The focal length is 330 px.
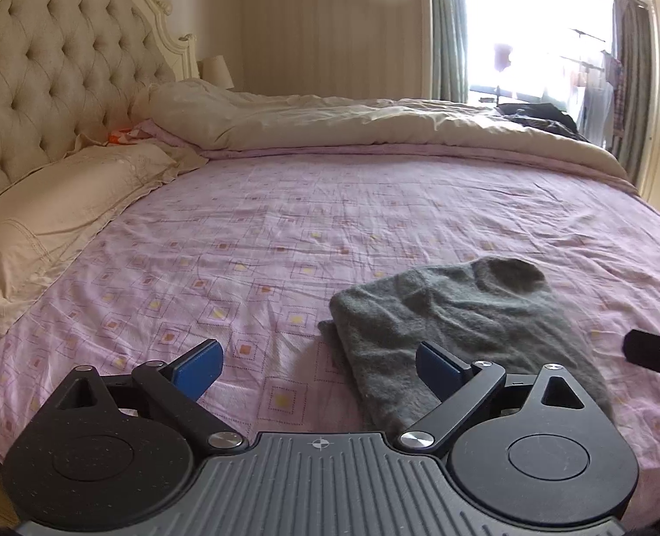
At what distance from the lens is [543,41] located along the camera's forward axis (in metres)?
1.67

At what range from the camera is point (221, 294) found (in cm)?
32.6

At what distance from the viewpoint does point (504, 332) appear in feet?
0.72

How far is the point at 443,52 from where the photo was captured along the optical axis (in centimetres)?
196.1

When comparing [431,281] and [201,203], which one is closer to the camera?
[431,281]

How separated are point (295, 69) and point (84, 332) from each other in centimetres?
241.2

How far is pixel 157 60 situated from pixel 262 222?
123.1 centimetres

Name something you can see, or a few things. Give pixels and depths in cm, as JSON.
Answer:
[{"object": "pink patterned bedsheet", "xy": [280, 223], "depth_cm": 46.1}, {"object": "grey knit garment", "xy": [454, 322], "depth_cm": 23.3}]

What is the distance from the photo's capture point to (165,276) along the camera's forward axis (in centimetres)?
35.6

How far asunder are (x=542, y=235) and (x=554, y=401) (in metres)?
0.45

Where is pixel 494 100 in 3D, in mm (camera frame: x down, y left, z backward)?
(-1273, -1260, -2008)

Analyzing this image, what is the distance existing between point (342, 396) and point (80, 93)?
44.91 inches

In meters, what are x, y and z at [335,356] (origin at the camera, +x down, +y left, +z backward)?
(0.071, -0.005, -0.254)

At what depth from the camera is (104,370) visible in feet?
0.76

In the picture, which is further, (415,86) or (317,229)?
(415,86)

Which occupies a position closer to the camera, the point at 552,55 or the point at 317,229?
the point at 317,229

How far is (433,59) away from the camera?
76.58 inches

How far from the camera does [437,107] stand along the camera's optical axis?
117.3 cm
